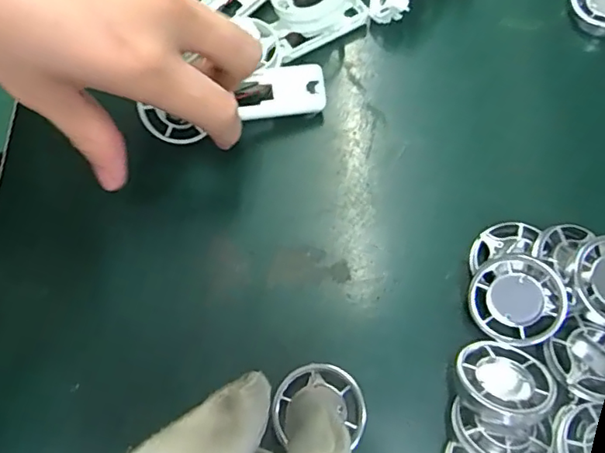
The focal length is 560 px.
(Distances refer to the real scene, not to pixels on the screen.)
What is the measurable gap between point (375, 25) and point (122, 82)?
0.169 m

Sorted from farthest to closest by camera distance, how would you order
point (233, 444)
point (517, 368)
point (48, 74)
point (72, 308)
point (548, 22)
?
point (548, 22) > point (72, 308) > point (517, 368) > point (48, 74) > point (233, 444)

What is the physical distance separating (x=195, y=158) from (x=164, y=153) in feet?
0.050

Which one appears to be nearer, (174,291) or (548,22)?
(174,291)

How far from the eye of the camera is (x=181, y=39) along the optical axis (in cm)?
21.3

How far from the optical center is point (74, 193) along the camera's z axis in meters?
0.281

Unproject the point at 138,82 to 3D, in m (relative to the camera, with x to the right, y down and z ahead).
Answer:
(-0.061, -0.053, 0.210)

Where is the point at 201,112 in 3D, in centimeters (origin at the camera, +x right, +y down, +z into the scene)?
(-4.1, -4.7, 23.1)

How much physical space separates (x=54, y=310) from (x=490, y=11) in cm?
28.4

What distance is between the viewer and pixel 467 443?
0.719 feet

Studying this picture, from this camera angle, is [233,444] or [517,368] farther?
[517,368]

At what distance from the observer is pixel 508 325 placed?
0.246m

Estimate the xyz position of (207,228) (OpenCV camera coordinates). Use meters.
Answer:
(-0.049, 0.001, 0.290)

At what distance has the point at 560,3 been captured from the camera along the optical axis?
12.62 inches

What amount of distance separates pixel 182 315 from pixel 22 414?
0.270 feet

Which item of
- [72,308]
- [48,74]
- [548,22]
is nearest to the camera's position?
[48,74]

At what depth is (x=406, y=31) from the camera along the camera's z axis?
32.3 centimetres

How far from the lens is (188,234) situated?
28.9 centimetres

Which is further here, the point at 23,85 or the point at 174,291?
the point at 174,291

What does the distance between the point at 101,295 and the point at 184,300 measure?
4.0 centimetres

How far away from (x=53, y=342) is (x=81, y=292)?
26 millimetres

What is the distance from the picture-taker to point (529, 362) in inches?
9.40

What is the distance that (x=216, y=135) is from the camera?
249 mm
